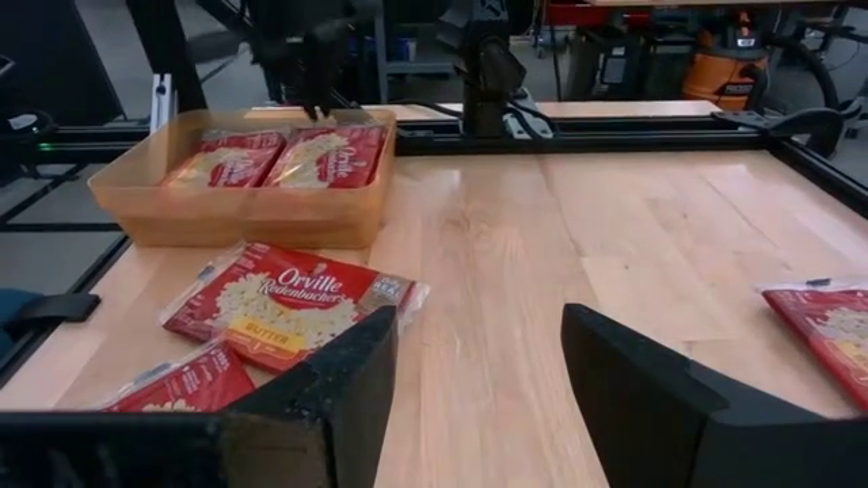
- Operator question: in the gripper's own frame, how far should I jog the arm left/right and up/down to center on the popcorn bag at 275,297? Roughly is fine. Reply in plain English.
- To center the popcorn bag at 275,297 on the tool axis, the gripper moves 13 cm left and 10 cm down.
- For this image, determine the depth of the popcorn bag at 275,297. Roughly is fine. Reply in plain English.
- The popcorn bag at 275,297 lies at roughly 33 cm from the camera.
